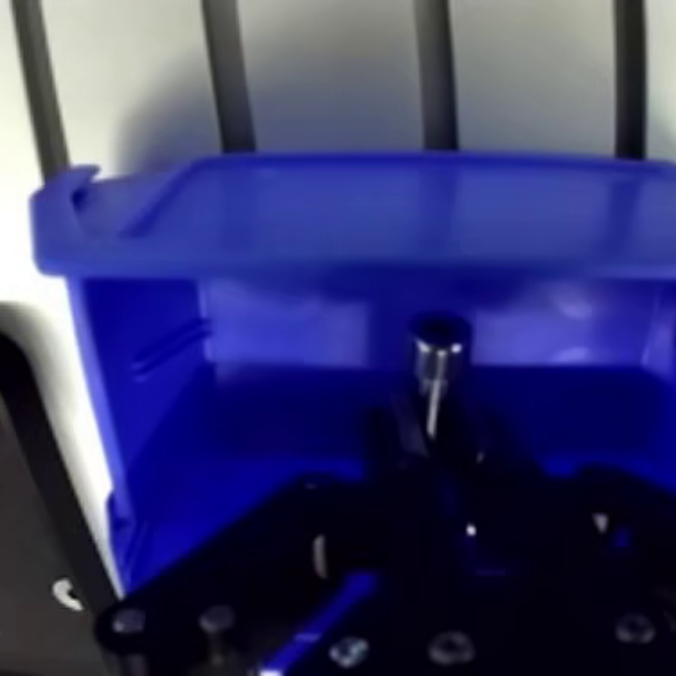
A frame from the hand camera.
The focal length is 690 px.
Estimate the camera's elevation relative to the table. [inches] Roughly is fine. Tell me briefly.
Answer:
It's 7 in up.
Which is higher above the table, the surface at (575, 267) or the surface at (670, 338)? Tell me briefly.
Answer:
The surface at (575, 267) is higher.
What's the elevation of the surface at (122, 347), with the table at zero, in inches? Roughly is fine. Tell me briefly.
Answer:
Its height is 1 in.
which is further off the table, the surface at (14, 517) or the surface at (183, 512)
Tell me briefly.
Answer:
The surface at (183, 512) is higher.
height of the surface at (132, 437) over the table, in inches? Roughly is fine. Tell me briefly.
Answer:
Its height is 1 in.
